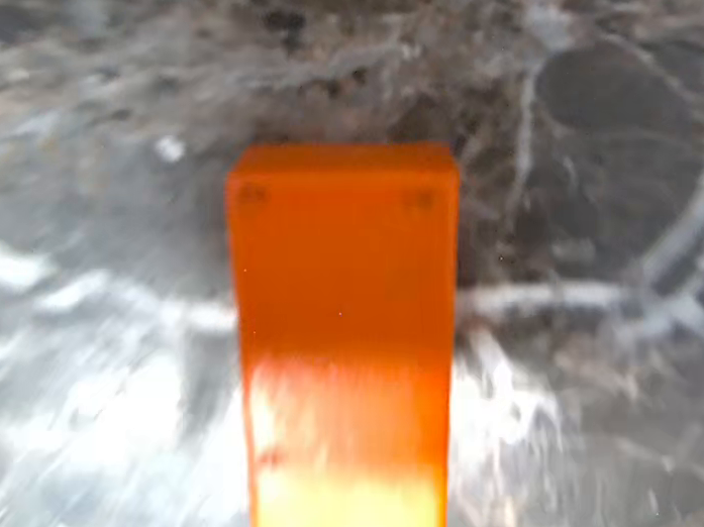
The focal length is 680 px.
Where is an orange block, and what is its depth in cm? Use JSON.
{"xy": [340, 214], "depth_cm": 8.5}
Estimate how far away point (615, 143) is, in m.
0.097
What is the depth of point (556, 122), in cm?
9.6
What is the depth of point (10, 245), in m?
0.101
